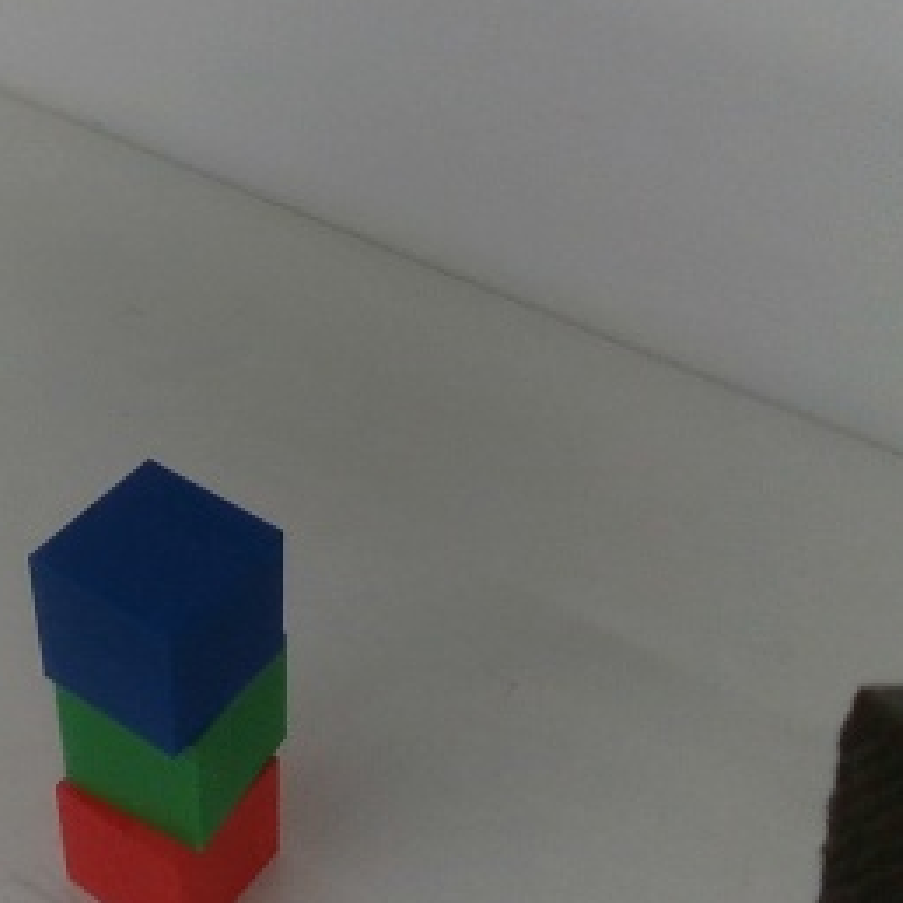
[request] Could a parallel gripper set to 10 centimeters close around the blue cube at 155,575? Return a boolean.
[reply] true
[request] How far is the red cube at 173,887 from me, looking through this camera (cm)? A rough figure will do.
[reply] 48
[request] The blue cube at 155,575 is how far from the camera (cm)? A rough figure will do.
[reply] 42
